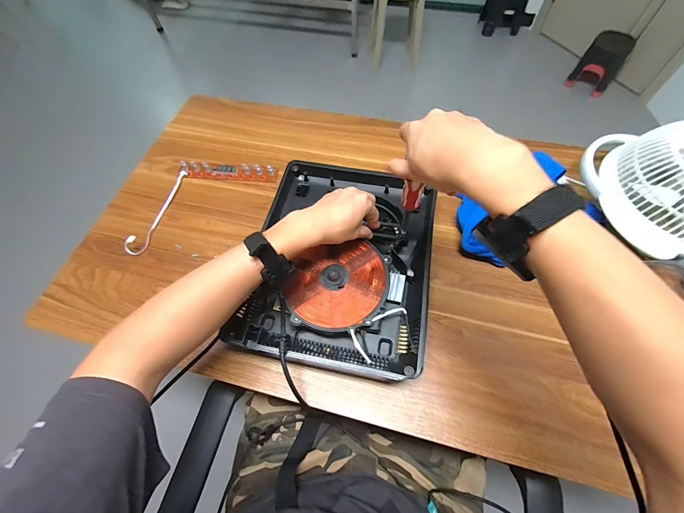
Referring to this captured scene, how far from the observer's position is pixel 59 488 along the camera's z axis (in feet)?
0.735

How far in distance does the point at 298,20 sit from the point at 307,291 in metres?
2.310

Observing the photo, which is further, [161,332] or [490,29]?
[490,29]

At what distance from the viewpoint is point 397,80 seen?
6.689 feet

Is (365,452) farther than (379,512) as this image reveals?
Yes

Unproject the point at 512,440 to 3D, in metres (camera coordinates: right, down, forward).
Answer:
(0.219, 0.237, 0.402)

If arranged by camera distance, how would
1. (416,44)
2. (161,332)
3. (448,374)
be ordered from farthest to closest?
1. (416,44)
2. (448,374)
3. (161,332)

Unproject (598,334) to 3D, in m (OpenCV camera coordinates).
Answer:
(0.170, 0.052, 0.208)

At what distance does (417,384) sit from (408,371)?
2.24 inches

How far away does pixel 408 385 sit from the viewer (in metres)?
0.442

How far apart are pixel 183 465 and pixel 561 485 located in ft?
1.846

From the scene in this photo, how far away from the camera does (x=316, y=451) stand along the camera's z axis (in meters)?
0.534

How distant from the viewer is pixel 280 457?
0.549 metres

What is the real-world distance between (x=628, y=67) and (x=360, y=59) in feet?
5.374

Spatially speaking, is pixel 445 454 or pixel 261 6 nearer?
pixel 445 454

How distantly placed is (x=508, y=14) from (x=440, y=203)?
2.386 m

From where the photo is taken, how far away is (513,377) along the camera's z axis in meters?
0.438

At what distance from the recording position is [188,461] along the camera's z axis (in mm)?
486

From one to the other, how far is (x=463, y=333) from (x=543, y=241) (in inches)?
10.80

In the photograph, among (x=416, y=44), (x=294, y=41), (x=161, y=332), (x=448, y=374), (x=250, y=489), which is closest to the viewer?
(x=161, y=332)

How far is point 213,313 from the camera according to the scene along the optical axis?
0.338 m

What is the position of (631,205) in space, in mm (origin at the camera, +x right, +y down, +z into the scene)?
(457, -80, 493)

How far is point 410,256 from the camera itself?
0.516m
